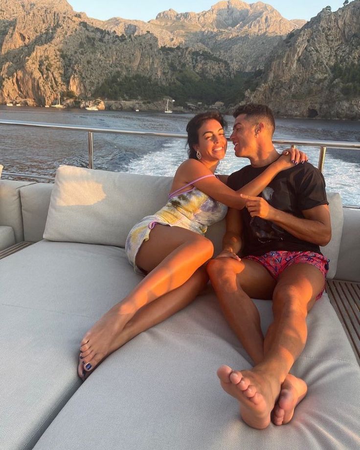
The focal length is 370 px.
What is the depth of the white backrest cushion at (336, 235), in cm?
163.8
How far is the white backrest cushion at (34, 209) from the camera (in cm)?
211.1
